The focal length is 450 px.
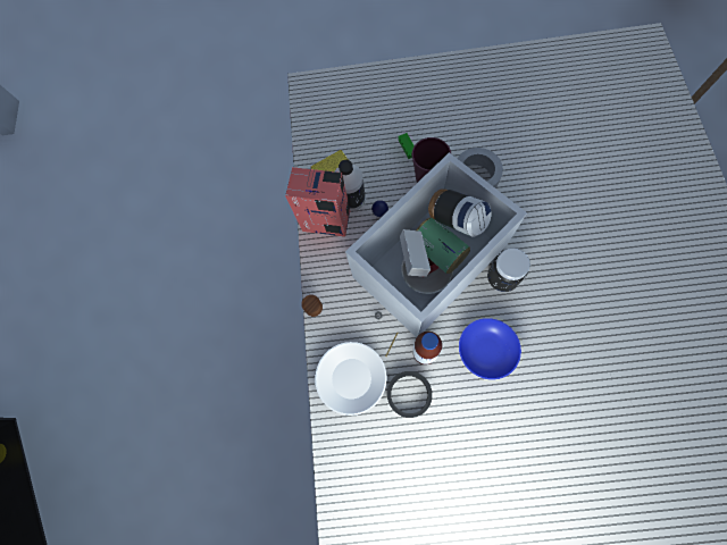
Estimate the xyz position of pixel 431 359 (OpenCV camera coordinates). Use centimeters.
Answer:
(13.2, 17.0, 89.0)

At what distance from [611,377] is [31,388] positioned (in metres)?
2.032

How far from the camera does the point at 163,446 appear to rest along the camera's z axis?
1694 mm

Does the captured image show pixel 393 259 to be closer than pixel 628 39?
Yes

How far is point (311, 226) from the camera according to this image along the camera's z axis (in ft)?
3.436

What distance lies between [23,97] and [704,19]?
10.865ft

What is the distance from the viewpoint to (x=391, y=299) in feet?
2.901

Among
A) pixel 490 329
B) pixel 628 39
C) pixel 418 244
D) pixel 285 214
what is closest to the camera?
pixel 418 244

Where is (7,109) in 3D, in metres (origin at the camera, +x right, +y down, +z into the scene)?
(-1.696, -0.776, 2.165)

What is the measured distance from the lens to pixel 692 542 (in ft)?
2.752

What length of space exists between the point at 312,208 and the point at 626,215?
0.717m

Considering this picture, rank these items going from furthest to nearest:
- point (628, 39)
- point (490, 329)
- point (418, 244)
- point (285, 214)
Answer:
point (285, 214)
point (628, 39)
point (490, 329)
point (418, 244)

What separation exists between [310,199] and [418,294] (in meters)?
0.320

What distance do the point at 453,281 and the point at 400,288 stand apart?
7.72 inches

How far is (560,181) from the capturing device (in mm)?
1084

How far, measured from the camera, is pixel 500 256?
0.933 meters

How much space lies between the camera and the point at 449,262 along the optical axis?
934mm

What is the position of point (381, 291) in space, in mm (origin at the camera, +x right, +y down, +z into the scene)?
(35, 37, 904)

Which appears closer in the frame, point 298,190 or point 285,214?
point 298,190

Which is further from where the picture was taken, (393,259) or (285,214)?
(285,214)

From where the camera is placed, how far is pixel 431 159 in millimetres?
1089

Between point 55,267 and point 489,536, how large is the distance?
198.0cm

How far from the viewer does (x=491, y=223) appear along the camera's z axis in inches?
38.98
